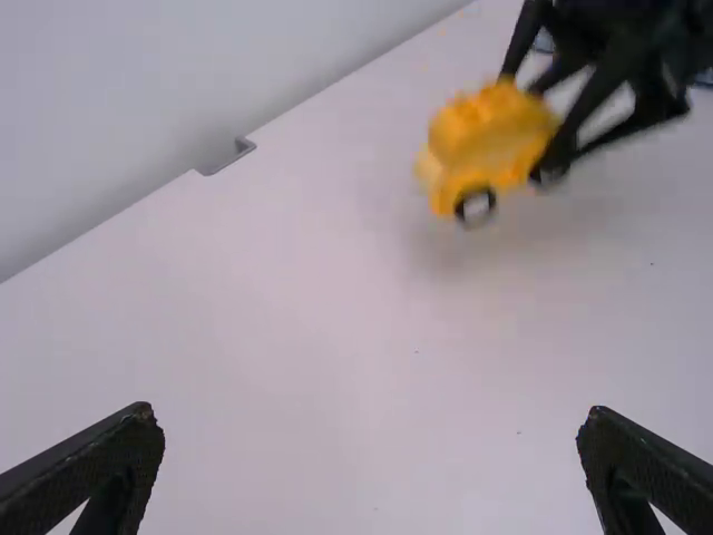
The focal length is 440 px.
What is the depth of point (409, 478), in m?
0.230
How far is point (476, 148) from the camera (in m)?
0.236
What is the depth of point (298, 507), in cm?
22.8
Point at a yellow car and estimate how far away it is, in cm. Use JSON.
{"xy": [488, 138], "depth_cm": 23.4}
